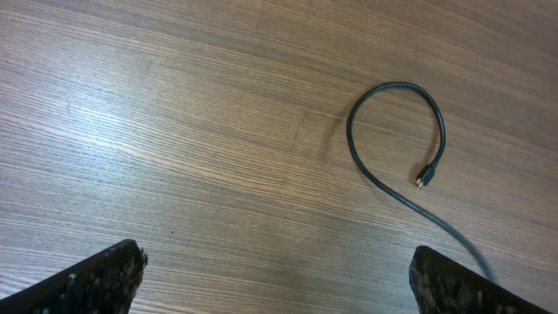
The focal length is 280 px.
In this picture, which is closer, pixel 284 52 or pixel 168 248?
pixel 168 248

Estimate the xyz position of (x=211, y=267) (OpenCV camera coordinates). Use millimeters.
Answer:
(-66, 105, 271)

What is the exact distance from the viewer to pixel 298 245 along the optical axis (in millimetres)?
290

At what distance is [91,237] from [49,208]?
1.80 inches

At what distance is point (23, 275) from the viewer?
0.794 ft

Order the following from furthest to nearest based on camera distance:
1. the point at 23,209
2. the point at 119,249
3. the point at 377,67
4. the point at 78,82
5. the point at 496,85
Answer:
the point at 496,85, the point at 377,67, the point at 78,82, the point at 23,209, the point at 119,249

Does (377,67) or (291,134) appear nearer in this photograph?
(291,134)

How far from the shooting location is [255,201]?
0.286m

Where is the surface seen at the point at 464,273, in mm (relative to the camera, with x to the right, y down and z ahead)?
(48, 30, 72)

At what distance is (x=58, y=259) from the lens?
248 millimetres

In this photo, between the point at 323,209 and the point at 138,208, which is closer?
the point at 138,208

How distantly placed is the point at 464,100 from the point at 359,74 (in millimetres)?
142

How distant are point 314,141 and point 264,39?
0.125m

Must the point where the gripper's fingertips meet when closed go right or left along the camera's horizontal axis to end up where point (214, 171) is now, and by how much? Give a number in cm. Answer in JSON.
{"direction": "left", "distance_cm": 6.4}

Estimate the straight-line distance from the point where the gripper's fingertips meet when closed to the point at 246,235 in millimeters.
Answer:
193

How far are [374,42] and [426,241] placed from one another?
0.238 m

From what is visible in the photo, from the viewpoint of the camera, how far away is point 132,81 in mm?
278

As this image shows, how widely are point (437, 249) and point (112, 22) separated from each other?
1.389ft

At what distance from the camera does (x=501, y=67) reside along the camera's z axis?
1.203 feet

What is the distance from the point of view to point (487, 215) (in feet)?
1.104

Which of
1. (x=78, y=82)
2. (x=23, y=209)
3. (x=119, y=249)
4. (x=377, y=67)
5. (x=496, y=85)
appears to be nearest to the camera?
(x=119, y=249)

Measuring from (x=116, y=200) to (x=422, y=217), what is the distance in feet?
1.055

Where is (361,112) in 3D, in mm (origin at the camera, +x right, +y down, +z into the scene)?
(93, -51, 321)

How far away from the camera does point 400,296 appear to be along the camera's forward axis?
0.304 metres

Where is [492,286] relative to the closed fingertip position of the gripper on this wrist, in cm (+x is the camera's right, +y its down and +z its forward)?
(5.2, -0.3, -2.9)

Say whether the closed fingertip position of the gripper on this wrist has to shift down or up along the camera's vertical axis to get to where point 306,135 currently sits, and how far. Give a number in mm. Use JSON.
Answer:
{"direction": "up", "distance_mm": 58}

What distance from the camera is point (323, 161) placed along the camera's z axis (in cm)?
30.5
